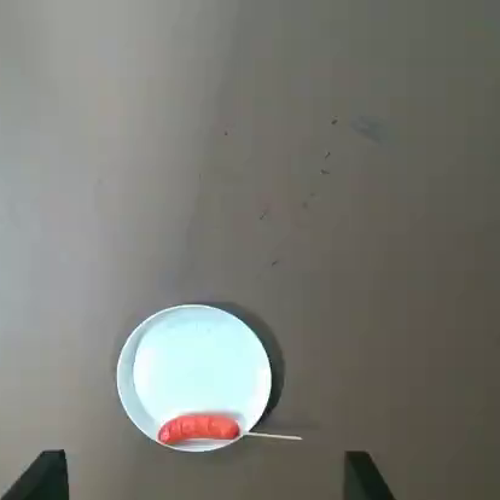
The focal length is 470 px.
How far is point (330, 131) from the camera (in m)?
0.53
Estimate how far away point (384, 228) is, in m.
0.54
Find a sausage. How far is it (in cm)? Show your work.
Position in the image: (186, 428)
Edges: (160, 430), (237, 424)
Span in pixels = sqrt((237 - 160)^2 + (430 - 424)^2) = 77 px
Real span ≈ 9.3 cm
Depth = focal length * real span / span in pixels = 470 * 9.3 / 77 = 56.8 cm
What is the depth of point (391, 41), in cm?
50.8
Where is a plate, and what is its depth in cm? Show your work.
Position in the image: (191, 359)
Edges: (118, 380), (269, 365)
Span in pixels = sqrt((269 - 118)^2 + (380 - 365)^2) = 152 px
Real span ≈ 18.2 cm
Depth = focal length * real span / span in pixels = 470 * 18.2 / 152 = 56.3 cm
